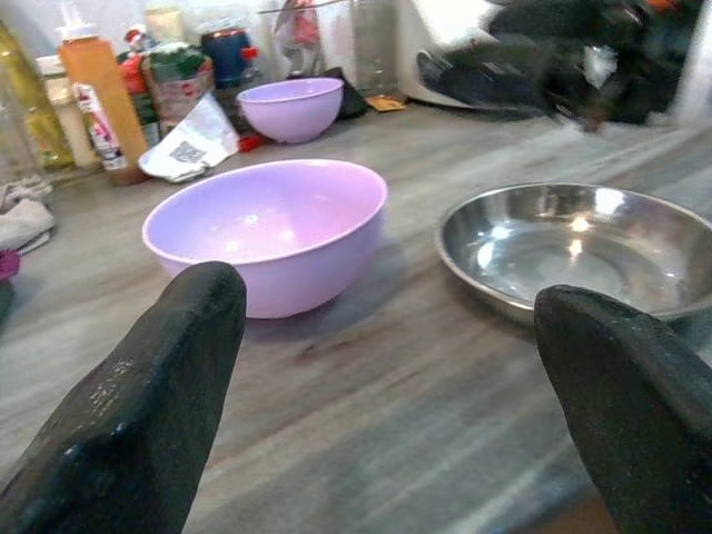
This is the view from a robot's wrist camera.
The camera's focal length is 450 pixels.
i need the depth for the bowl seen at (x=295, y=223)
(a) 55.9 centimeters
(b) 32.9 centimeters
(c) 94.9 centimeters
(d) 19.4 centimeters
b
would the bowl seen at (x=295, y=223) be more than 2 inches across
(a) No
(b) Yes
b
